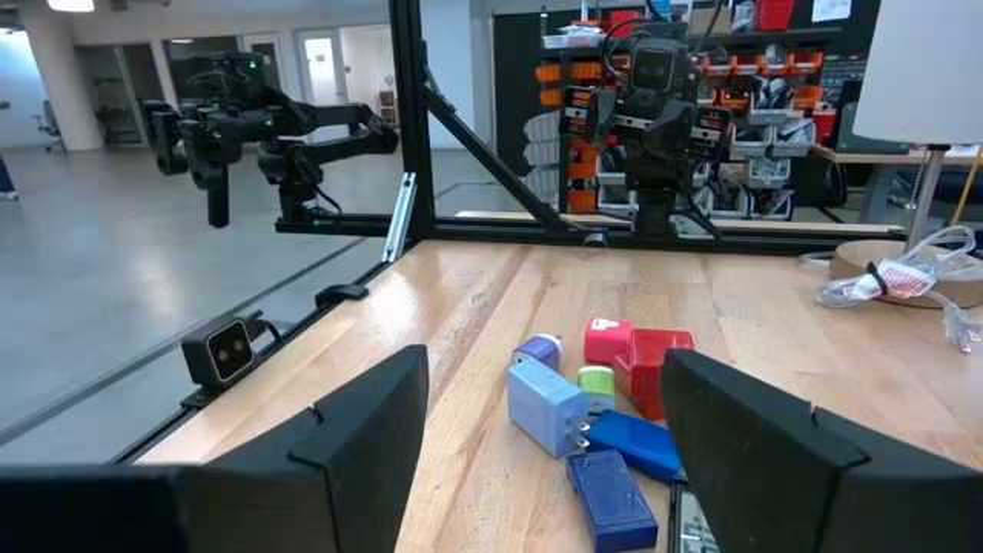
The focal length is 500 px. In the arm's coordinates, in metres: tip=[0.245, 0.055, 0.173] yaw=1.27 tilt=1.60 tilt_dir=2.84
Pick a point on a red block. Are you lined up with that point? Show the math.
Red block: at (605, 332)
Going straight down, the gripper lands: below the picture
Error right in the picture ≈ 0.081 m
Error up in the picture ≈ 0.298 m
Picture right, in the arm's axes = (cos(yaw), sin(yaw)) = (cos(1.27), sin(1.27)) = (0.296, 0.955)
Picture up, in the arm's axes = (-sin(yaw), cos(yaw)) = (-0.955, 0.296)
Move = error right × picture right + error up × picture up = 0.081 × (0.296, 0.955) + 0.298 × (-0.955, 0.296) = (-0.261, 0.166) m
New position = tip + move = (0.245, 0.055) + (-0.261, 0.166) = (-0.016, 0.221) m
Length of the move = √((-0.261)² + 0.166²) = 0.309 m
Lined up (within 0.02 m)? 0.309 ≥ 0.02, so no
